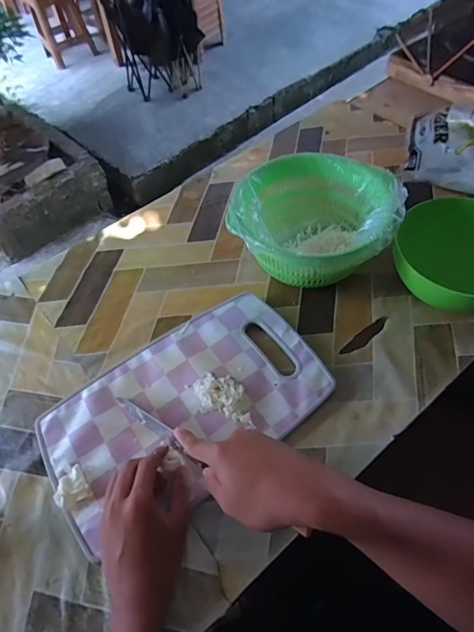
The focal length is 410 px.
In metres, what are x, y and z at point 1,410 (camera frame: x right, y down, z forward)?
(-0.324, 0.130, 0.561)

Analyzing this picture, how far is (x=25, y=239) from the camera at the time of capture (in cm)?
209.6

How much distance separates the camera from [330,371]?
1.766 ft

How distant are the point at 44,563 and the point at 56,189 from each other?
1.94m

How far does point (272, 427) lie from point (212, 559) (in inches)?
6.18

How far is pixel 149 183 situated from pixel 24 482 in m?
2.20

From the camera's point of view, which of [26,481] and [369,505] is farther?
[26,481]

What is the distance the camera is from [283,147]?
878mm

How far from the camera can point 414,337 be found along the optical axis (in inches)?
22.65

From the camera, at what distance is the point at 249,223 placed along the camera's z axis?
0.55 m

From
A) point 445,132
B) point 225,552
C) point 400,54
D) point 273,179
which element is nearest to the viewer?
point 225,552

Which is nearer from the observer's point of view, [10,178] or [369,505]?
[369,505]

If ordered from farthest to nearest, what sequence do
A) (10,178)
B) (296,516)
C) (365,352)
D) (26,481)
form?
(10,178) > (365,352) > (26,481) > (296,516)

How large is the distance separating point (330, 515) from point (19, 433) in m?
0.42

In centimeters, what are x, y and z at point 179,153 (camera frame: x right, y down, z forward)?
(-35.1, -98.6, 247.6)

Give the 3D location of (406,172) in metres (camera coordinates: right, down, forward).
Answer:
(0.308, -0.262, 0.740)

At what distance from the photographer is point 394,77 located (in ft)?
3.22

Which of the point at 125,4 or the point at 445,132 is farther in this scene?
the point at 125,4

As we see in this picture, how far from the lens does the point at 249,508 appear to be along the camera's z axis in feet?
1.17

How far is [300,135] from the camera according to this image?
890 mm

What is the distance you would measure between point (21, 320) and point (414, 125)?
0.82 m

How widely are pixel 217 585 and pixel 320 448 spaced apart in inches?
7.31

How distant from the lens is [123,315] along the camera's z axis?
64.0 centimetres
